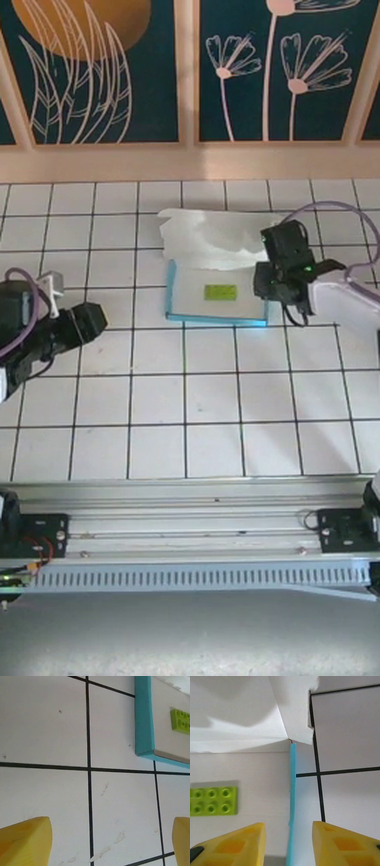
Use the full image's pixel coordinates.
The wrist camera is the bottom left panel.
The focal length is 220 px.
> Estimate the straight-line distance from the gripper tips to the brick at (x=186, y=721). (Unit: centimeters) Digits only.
28.0
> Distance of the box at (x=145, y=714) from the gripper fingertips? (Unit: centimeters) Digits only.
19.6
